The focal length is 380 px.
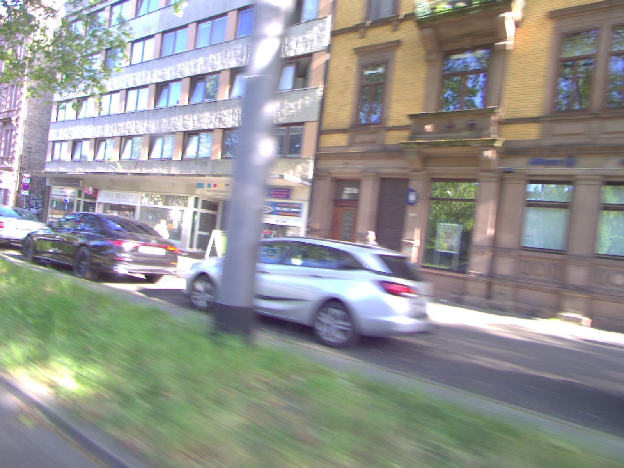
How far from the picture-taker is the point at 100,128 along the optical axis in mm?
24894

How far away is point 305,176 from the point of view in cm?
1560

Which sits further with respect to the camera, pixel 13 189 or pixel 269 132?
pixel 13 189

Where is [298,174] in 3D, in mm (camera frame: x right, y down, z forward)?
(-536, -2337, 15749)

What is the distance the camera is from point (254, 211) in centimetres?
445

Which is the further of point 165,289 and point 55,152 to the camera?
point 55,152

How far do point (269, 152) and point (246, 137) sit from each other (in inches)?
12.1

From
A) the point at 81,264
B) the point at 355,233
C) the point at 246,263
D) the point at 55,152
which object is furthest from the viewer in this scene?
the point at 55,152

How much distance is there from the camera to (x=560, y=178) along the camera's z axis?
10.8 metres

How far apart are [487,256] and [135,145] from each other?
65.5 ft

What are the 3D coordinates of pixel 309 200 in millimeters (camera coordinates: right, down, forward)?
(-87, -1277, 15432)

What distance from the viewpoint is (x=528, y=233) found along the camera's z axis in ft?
38.0

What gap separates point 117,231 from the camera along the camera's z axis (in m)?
8.66

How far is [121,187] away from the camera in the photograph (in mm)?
23330

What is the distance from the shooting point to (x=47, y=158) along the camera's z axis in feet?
94.5

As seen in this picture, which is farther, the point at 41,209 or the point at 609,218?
the point at 41,209

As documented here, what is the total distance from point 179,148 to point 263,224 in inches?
689

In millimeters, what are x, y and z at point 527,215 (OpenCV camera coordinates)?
(6627, -546, 11618)

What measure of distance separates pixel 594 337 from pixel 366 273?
23.1ft

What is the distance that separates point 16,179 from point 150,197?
1673 centimetres

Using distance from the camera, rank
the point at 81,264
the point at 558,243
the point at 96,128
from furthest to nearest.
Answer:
1. the point at 96,128
2. the point at 558,243
3. the point at 81,264

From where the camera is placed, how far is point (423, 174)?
42.0 feet

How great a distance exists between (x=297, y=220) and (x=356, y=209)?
7.99 ft
